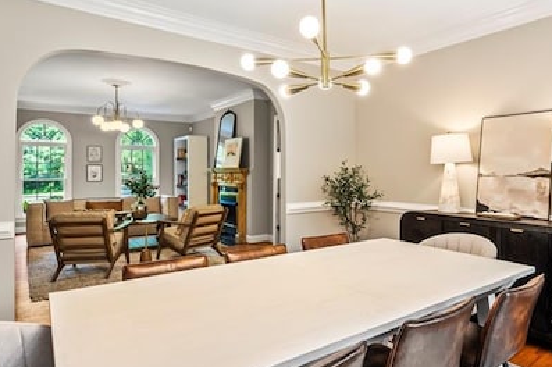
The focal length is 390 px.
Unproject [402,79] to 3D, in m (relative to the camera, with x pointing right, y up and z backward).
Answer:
(1.46, 1.19, -4.27)

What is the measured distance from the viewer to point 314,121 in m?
4.54

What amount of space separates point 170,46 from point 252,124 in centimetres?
353

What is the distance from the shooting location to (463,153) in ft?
11.4

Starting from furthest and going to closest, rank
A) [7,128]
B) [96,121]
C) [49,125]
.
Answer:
1. [49,125]
2. [96,121]
3. [7,128]

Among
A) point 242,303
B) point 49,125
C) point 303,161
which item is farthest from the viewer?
point 49,125

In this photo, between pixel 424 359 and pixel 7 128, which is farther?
pixel 7 128

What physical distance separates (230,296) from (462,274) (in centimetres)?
121

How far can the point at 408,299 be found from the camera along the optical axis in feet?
5.41

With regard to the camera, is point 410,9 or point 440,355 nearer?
point 440,355

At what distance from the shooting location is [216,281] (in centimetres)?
199

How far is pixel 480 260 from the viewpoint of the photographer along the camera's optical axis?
90.4 inches

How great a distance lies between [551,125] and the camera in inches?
117

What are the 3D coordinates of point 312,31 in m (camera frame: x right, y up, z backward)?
(0.18, 0.73, -1.79)

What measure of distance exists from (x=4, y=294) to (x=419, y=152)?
152 inches

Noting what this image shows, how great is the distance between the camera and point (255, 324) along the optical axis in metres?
1.44

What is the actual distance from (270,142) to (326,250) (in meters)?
4.68

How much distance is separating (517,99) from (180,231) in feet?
14.3

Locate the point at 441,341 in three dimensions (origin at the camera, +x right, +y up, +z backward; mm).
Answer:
(616, -580, -1422)

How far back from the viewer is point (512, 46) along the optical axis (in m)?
3.26

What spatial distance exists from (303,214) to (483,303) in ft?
8.31

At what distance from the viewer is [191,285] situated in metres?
1.93

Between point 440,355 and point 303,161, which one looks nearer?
point 440,355
